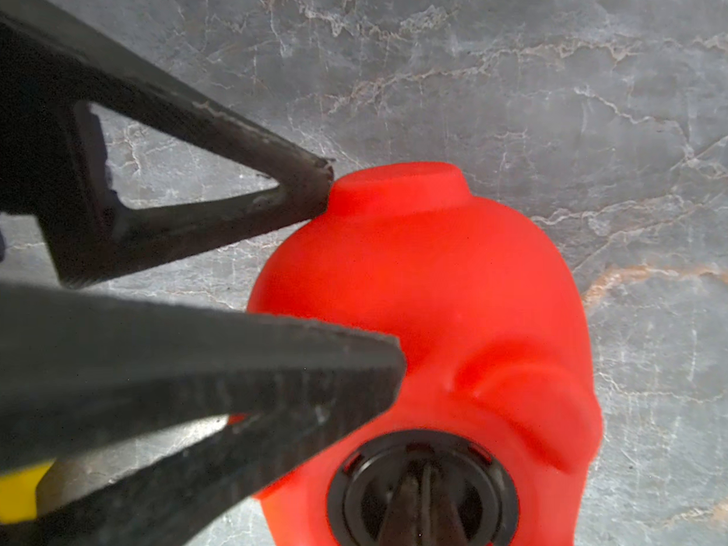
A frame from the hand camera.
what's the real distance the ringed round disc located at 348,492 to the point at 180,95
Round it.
around 9 cm
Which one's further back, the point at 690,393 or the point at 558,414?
the point at 690,393
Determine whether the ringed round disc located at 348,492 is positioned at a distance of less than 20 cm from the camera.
yes
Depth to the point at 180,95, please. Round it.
around 10 cm
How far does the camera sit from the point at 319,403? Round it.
around 6 cm
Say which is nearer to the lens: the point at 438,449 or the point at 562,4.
the point at 438,449
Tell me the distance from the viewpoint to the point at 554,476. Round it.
around 8 cm
